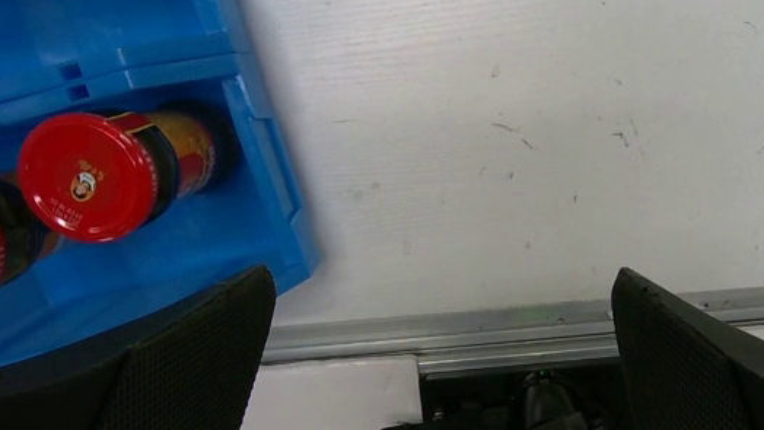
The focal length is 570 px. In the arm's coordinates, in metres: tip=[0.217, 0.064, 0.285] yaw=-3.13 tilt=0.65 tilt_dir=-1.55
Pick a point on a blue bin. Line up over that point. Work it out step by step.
Blue bin: pixel (123, 12)
Going straight down, the gripper lands at: (460, 152)
Gap right in the picture: about -0.234 m
Gap up in the picture: about 0.097 m
Picture right, in the arm's axes = (cos(yaw), sin(yaw)) = (cos(-3.13), sin(-3.13)) = (-1.000, -0.012)
Picture up, in the arm's axes = (-sin(yaw), cos(yaw)) = (0.012, -1.000)
Move = gap right * picture right + gap up * picture up = -0.234 * (-1.000, -0.012) + 0.097 * (0.012, -1.000) = (0.235, -0.094) m
New position = tip + move = (0.217, 0.064) + (0.235, -0.094) = (0.452, -0.030) m
Distance to move = sqrt(0.235^2 + (-0.094)^2) = 0.253 m
Lined up to begin with (within 0.02 m)? 0.253 >= 0.02, so no
